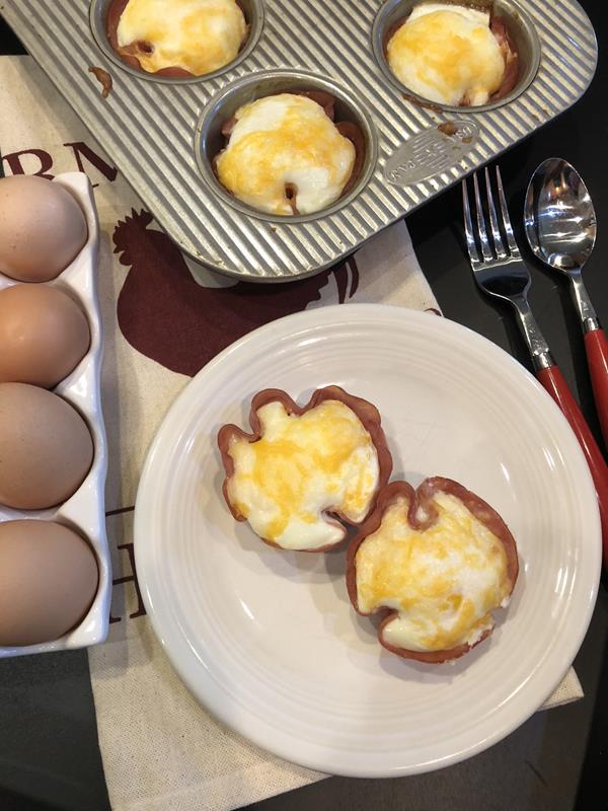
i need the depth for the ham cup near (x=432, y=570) Roughly 32 cm from the viewpoint.
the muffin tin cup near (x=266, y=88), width About 8 cm.
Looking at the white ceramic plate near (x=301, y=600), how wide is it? It measures about 18 cm.
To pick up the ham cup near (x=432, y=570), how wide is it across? Best guess: 7 cm.
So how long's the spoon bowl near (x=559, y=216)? Estimated 5 cm.
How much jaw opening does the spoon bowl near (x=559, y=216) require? 3 cm or so.
